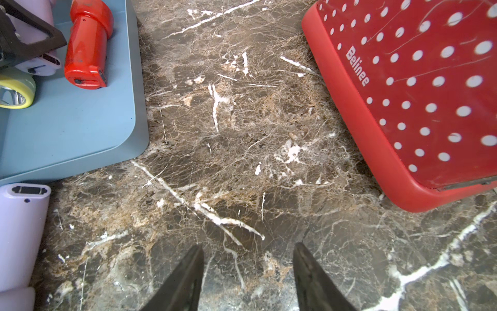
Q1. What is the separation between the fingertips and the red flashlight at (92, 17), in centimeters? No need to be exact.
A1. 34

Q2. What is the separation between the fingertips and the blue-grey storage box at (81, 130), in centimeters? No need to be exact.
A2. 25

